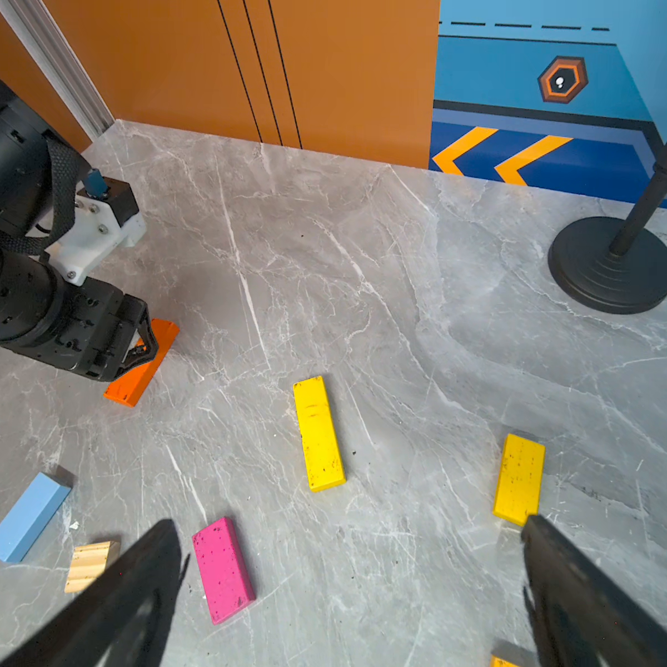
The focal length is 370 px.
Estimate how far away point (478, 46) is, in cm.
39.8
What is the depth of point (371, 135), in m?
0.525
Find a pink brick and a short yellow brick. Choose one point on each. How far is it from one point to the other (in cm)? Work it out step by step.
Pink brick: at (224, 570), depth ~ 28.0 cm
Short yellow brick: at (519, 478), depth ~ 29.1 cm
Offset across the image ~ 23.4 cm
Depth offset = 29.1 - 28.0 = 1.1 cm
Straight-line distance = sqrt(offset across the image**2 + depth offset**2) = sqrt(23.4**2 + 1.1**2) = 23.4 cm
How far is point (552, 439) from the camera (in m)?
0.317
